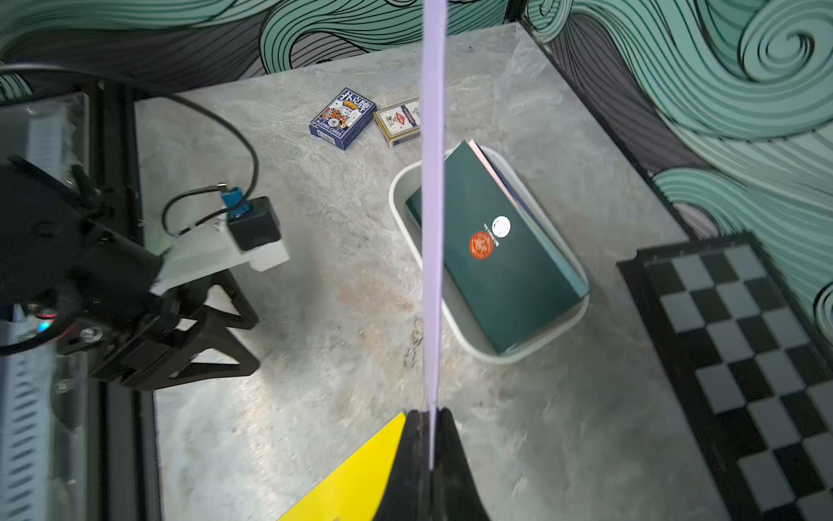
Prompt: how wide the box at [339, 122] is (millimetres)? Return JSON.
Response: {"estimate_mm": 68}

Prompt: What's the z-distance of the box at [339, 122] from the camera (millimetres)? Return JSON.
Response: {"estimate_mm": 456}

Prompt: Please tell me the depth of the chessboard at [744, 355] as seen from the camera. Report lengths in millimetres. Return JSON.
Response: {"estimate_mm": 342}

